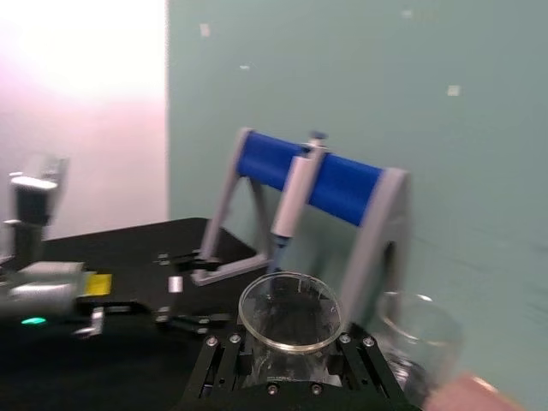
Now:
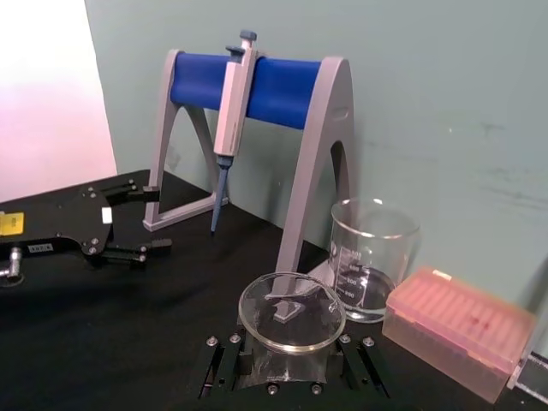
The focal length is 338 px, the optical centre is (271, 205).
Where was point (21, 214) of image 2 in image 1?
[110, 276]
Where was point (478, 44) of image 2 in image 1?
[534, 173]
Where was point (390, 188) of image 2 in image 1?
[437, 285]
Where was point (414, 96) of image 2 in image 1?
[468, 206]
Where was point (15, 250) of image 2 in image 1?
[100, 309]
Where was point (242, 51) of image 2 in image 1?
[311, 149]
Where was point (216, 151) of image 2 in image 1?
[276, 230]
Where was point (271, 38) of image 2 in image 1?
[334, 129]
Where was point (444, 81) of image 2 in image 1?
[499, 199]
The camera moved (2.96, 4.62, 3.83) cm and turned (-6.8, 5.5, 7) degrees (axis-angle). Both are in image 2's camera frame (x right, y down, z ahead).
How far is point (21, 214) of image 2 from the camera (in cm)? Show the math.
Match in image 1: (110, 276)
Lens distortion: small
Without the rotation = (110, 276) rotated by (6.8, -5.5, -7) degrees = (80, 259)
Disparity in x = 80 - 21 = 59 px
Pixels from centre = 80 - 271 = -191 px
Depth = (focal length * move right - pixels from centre * move ahead) / disparity = (338 * 2.96 - (-191) * 3.83) / 59 = (1000.48 - (-731.53)) / 59 = 1732.01 / 59 = 29.4 cm
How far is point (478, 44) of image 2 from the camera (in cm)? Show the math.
Match in image 1: (534, 173)
Lens distortion: small
Without the rotation = (534, 173) rotated by (6.8, -5.5, -7) degrees = (483, 107)
Disparity in y = 107 - 44 = 63 px
Pixels from centre = 107 - 205 = -98 px
Depth = (focal length * move down - pixels from centre * move ahead) / disparity = (338 * 4.62 - (-98) * 3.83) / 63 = (1561.56 - (-375.34)) / 63 = 1936.9 / 63 = 30.7 cm
